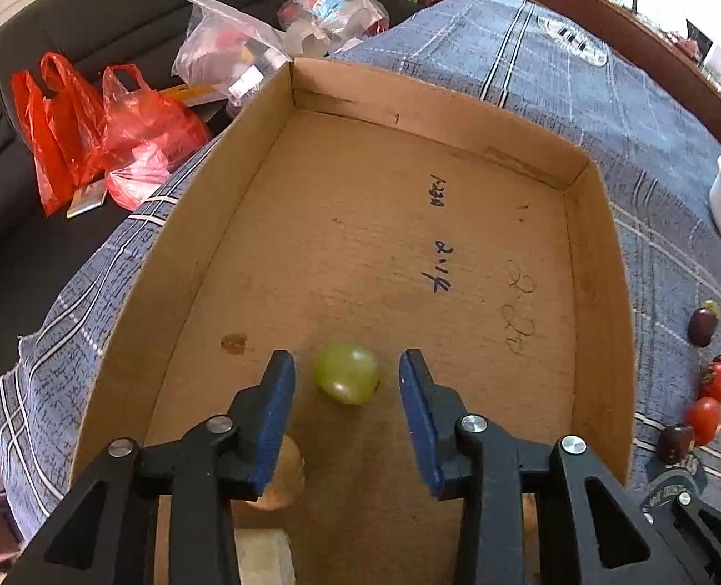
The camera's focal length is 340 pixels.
farther of the cardboard box @ 599,262 and the point at 436,10:
The point at 436,10
the point at 252,294 depth value:
5.7 in
distance the green grape @ 348,373 to the point at 296,407:
1.1 in
the point at 116,444 to the point at 96,99 straight line:
32.7 in
